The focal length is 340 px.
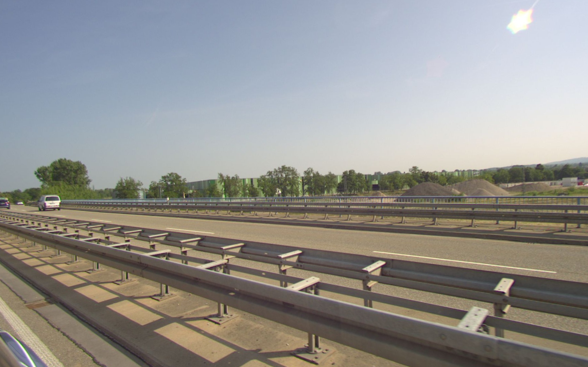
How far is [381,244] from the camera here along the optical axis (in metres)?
10.3

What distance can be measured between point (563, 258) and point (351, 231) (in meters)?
7.11

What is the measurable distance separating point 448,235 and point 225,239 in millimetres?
7933

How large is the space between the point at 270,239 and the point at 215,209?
11095mm

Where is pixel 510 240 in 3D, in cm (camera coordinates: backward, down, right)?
(-1031, 171, 665)

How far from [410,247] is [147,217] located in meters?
22.3

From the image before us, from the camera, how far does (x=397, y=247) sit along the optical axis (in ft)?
32.1

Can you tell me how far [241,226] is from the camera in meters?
16.6

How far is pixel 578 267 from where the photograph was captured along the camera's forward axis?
6799mm

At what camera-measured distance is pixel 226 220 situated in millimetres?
20534

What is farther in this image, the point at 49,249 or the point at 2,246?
the point at 2,246

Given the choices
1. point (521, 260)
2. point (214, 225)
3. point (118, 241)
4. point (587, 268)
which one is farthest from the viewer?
point (214, 225)

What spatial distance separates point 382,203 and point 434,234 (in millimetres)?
2882

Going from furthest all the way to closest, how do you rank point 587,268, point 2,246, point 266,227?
point 266,227 > point 2,246 > point 587,268

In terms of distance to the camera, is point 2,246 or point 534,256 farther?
point 2,246

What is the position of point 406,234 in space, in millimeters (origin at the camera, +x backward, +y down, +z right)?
(-12275, 1825, 4106)

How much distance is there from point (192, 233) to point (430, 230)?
9.53 m

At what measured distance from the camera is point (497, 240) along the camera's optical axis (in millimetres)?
10360

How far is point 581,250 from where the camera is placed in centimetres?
868

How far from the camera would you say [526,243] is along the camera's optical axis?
384 inches

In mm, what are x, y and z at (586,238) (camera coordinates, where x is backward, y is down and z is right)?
(-9445, 1506, 8257)

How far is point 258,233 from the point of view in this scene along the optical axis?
13.8 m
